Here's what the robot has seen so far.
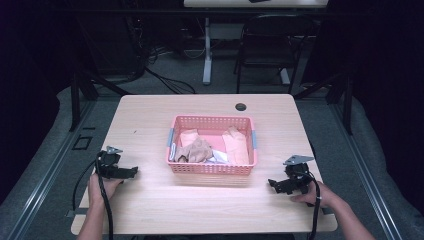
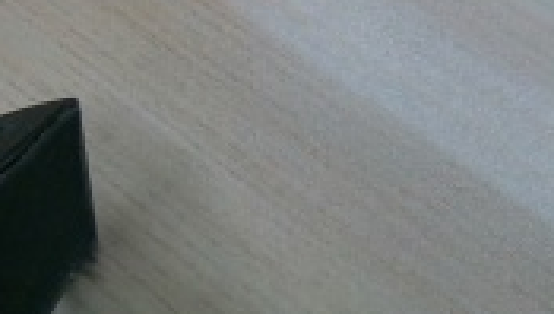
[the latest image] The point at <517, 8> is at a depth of 12.0cm.
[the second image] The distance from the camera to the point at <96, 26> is 12.9cm.
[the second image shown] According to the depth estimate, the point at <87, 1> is 13.1cm from the camera.
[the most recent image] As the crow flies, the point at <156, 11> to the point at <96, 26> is 1.1cm.
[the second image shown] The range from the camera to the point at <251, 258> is 11.3cm.
